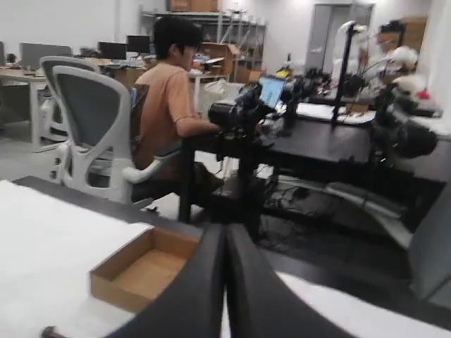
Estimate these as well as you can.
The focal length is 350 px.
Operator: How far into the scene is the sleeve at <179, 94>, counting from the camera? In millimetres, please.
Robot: 1565 millimetres.
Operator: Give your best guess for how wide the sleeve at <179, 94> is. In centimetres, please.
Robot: 11.3 centimetres.
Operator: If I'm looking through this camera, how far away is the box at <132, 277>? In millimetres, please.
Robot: 559 millimetres.
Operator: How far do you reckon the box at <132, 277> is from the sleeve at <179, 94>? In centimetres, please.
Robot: 111.0 centimetres.
